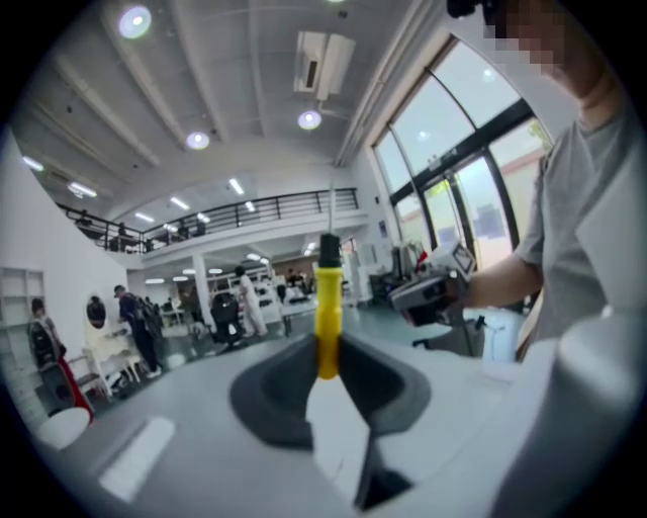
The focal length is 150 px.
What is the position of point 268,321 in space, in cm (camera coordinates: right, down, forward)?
(-174.1, 193.5, 442.1)

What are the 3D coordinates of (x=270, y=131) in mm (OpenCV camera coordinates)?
(-1680, -4052, 3786)

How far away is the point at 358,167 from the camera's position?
4.069 meters

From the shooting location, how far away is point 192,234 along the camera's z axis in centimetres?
392.0

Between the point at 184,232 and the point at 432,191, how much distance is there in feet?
22.715

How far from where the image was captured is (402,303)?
0.223m

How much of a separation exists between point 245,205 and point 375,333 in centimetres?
472.4

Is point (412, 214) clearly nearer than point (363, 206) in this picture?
Yes

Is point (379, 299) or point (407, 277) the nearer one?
point (407, 277)

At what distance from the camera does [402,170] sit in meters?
2.960

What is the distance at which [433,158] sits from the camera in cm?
205.8

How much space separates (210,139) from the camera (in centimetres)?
358.6

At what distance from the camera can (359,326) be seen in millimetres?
2679

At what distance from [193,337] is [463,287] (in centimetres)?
515.2

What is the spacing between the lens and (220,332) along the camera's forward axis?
200.1cm

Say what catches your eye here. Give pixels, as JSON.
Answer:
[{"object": "screwdriver", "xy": [326, 305]}]

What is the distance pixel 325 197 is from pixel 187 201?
20.405 feet

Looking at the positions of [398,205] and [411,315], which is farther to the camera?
[398,205]
